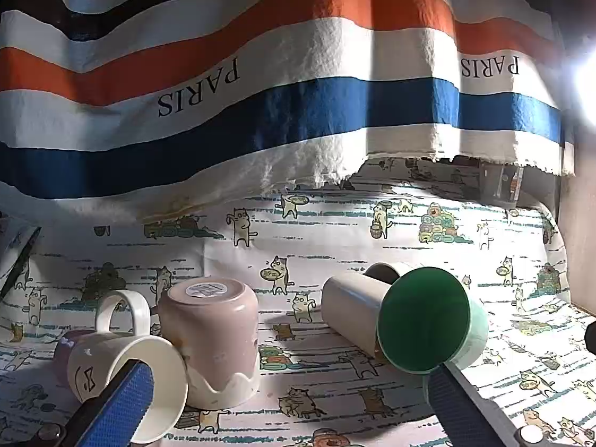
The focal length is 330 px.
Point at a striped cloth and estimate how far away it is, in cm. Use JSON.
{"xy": [126, 68], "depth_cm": 32.9}
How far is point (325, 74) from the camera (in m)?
0.295
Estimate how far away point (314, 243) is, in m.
0.439
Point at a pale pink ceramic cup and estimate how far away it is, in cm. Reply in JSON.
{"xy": [208, 317], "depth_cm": 22.4}
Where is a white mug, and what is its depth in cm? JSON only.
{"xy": [96, 358], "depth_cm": 18.4}
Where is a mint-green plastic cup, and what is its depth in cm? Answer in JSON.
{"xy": [432, 321], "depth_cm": 25.1}
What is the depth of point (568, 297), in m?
0.449
